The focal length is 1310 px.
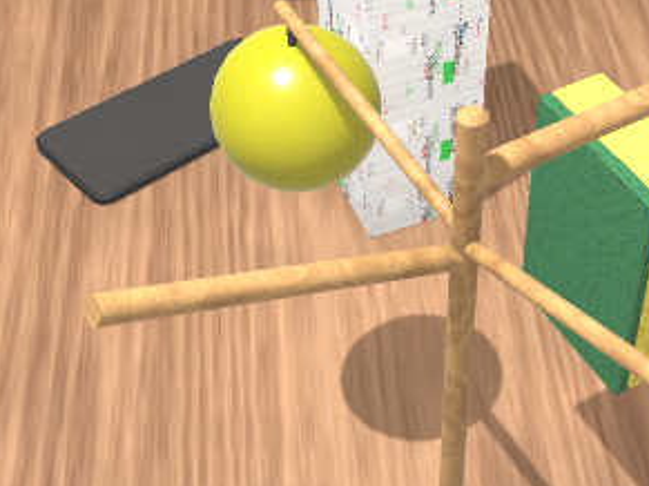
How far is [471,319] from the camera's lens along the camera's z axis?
0.446 m

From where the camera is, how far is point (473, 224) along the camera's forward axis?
1.347 feet

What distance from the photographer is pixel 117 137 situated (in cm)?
81.7

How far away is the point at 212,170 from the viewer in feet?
2.645

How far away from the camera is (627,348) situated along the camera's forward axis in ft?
1.151

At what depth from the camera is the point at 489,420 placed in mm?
671
